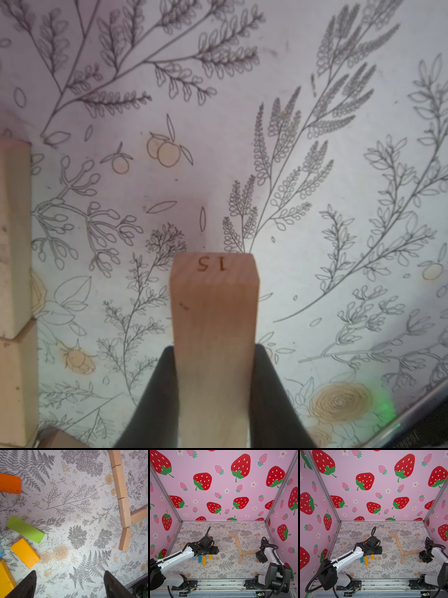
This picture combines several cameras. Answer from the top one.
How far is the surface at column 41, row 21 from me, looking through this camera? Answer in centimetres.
It's 8.2 centimetres away.

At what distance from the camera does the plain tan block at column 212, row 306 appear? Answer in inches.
It's about 2.8 inches away.

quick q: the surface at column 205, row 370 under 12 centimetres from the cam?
Yep.

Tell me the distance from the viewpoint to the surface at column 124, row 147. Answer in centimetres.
9.9 centimetres or so.

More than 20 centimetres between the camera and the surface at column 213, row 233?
Nope.

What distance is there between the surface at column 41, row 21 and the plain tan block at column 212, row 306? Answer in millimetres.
approx 105 millimetres

